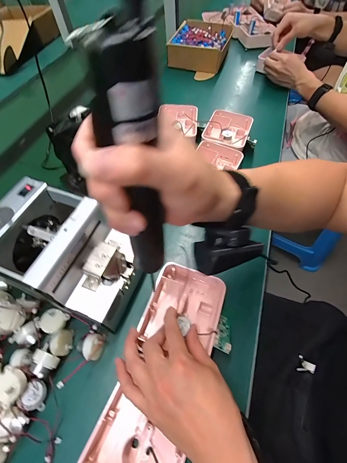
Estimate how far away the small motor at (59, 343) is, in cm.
33.2
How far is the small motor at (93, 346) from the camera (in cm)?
33.2
